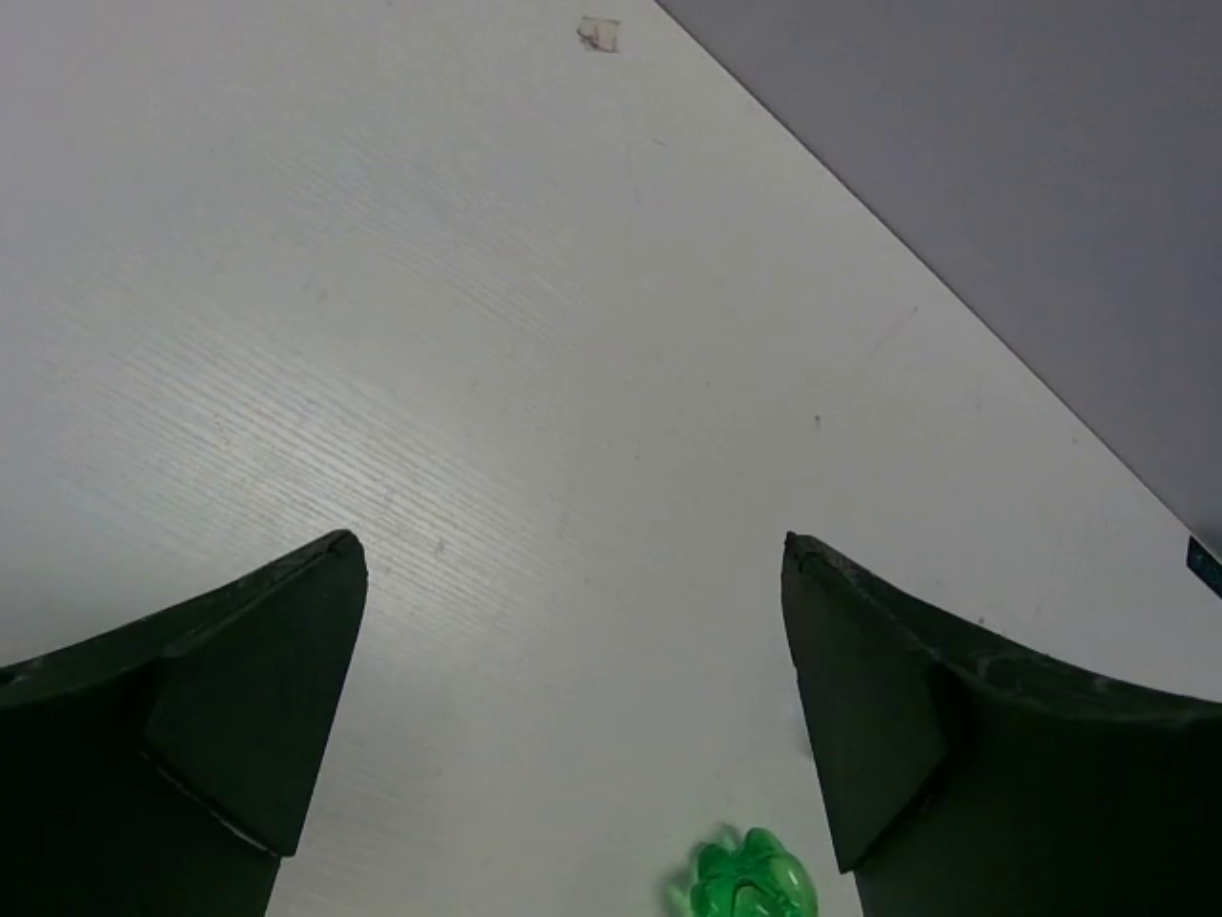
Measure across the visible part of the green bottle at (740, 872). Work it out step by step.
Real span ~ 5.5 cm
Endpoints: (695, 872), (804, 872)
Span in the image = 804 - 695 = 109 px
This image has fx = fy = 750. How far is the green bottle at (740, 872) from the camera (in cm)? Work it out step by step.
Distance = focal length * real span / span in the image = 750 * 5.5 / 109 = 37.8 cm
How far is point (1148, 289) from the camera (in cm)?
49.7
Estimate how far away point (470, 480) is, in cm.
35.9
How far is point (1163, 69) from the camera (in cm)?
38.0
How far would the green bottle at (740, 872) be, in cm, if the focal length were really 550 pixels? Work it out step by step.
Distance = focal length * real span / span in the image = 550 * 5.5 / 109 = 27.8 cm
